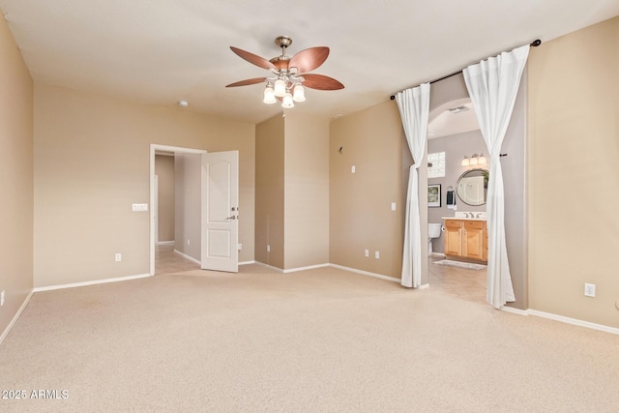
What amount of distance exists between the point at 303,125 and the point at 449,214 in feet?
13.5

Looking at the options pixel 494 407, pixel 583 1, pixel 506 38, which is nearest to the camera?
pixel 494 407

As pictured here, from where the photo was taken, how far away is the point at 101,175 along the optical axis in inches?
183

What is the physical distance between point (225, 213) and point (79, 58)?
2874 millimetres

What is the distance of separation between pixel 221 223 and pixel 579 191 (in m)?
4.87

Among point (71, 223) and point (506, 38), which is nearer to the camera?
point (506, 38)

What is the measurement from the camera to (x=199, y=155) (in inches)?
240

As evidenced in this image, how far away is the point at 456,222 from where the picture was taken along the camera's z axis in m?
6.49

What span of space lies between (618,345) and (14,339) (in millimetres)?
4967

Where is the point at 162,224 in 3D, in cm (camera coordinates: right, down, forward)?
(-432, 54, 916)

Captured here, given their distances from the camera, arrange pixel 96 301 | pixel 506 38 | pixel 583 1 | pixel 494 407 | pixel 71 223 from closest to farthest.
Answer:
pixel 494 407 < pixel 583 1 < pixel 506 38 < pixel 96 301 < pixel 71 223

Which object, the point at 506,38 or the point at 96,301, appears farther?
the point at 96,301

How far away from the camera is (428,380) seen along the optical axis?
2.02m

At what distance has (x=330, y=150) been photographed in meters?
5.98

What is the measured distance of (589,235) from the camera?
9.57 ft

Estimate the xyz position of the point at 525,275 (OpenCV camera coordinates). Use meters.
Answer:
(2.28, 0.72, 3.27)

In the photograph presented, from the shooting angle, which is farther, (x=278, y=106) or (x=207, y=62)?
(x=278, y=106)

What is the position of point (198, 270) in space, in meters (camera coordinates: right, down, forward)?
(-1.97, 1.14, 5.53)

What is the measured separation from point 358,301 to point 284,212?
7.36 ft

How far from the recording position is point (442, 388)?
76.0 inches

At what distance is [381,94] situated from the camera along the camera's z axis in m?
4.64

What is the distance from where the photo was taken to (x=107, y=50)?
3.33m

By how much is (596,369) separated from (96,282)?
18.6 ft
